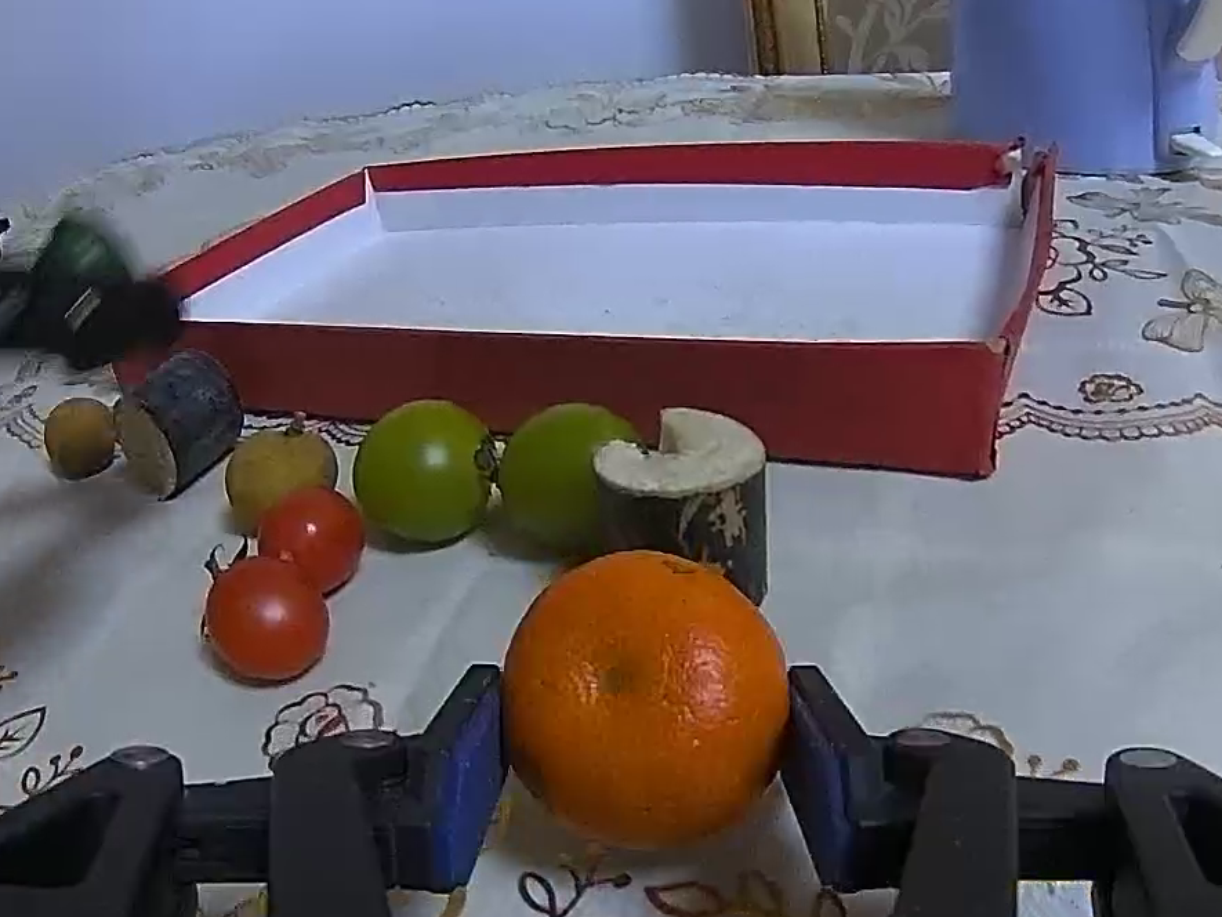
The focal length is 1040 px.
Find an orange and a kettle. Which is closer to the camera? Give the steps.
Orange: at (642, 678), depth: about 12.0 cm
Kettle: at (1095, 11), depth: about 42.0 cm
Compare the depths: 12.0 < 42.0
Closer to the camera: orange
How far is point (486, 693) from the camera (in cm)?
12.5
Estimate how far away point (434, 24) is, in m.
1.06
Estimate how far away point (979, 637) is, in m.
0.19
